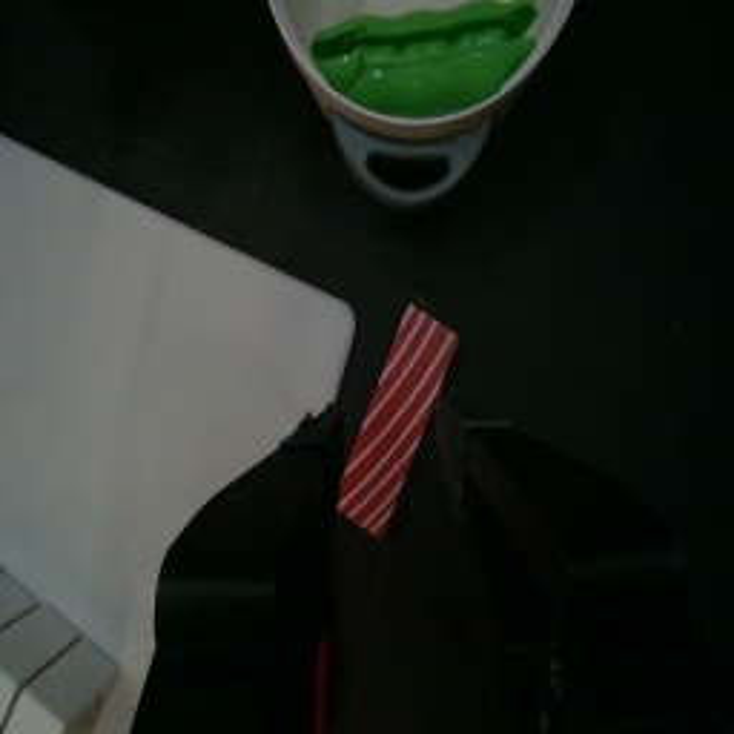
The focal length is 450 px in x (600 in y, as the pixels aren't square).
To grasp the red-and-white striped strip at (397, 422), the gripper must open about 2.5 cm.
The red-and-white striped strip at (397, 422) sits 20.0 cm from the camera.
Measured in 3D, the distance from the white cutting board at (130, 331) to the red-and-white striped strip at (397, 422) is 13.3 cm.
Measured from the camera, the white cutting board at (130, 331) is 21.7 cm away.
